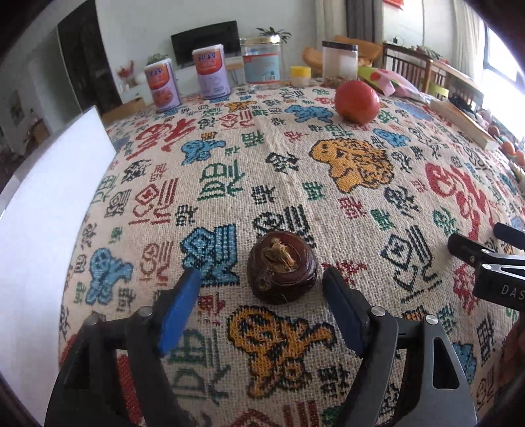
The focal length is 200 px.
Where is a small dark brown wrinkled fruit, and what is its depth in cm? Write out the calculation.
Location: (281, 261)
Endpoints: (248, 281), (313, 252)
Span in the image = √((313 - 248)² + (281 - 252)²) = 71 px
Actual span ≈ 4.0 cm
Depth = focal length × actual span / span in the image = 200 × 4.0 / 71 = 11.3 cm
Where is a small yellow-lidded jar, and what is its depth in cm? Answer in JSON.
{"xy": [299, 74], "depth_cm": 35.7}
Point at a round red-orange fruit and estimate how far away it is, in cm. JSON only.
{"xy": [356, 101], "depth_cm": 21.1}
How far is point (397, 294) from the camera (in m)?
0.102
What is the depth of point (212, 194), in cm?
17.9
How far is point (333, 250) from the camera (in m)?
0.131
